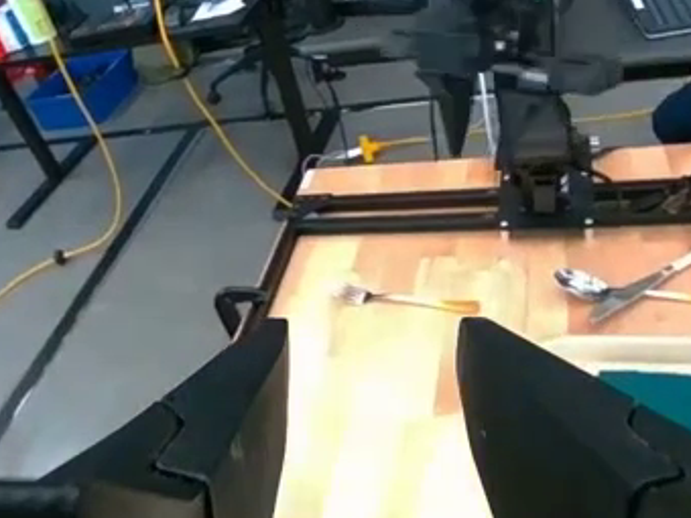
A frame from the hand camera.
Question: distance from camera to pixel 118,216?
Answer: 2.88 m

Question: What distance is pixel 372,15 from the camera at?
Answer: 1.24 m

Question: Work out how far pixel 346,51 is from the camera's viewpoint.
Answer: 1.19 m

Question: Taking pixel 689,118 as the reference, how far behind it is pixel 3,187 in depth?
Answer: 1.76 m

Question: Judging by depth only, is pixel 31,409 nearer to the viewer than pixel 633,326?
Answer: Nope

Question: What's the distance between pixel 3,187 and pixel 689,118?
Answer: 3.16 m

